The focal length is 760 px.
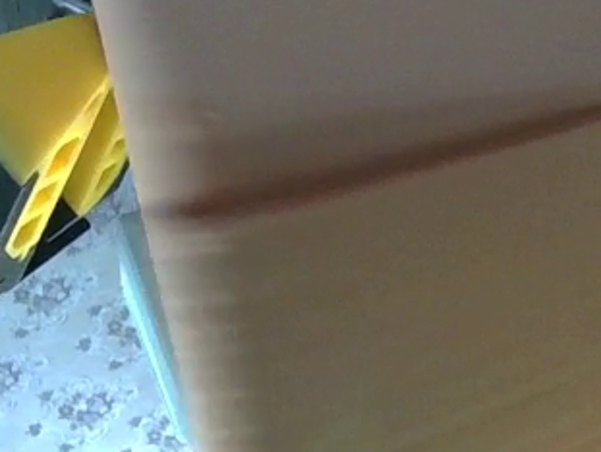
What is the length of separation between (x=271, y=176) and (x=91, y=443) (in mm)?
741

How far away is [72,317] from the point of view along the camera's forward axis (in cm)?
72.2

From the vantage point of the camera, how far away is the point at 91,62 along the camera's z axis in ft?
0.619

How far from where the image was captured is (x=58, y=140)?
18.6 cm

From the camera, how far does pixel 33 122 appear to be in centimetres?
18.3

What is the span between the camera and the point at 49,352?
2.356ft

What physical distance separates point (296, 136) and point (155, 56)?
0.016 metres

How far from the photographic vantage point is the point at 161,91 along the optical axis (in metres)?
0.057

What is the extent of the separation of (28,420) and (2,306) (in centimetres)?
10.7

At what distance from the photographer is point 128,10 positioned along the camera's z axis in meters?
0.070

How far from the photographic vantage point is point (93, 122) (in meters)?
0.197

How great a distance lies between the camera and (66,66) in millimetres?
187

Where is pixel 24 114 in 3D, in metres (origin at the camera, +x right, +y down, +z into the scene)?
(-0.063, -0.026, 0.183)

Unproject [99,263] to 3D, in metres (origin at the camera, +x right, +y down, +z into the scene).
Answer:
(-0.183, 0.035, 0.724)

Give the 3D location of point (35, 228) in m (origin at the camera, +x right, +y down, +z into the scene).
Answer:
(-0.069, 0.001, 0.209)
